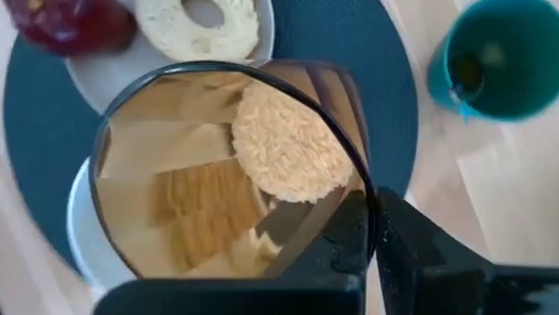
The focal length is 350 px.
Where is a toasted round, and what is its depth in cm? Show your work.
Location: (186, 40)
Opposite edges: (135, 11), (254, 11)
Size in pixels = 254 - 135 = 119 px
Real size: about 10.0 cm
Depth = focal length * real size / size in pixels = 350 * 10.0 / 119 = 29.4 cm
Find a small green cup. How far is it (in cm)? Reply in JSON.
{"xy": [510, 34], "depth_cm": 24.3}
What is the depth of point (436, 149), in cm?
31.5
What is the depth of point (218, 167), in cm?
15.9
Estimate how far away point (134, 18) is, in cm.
30.1
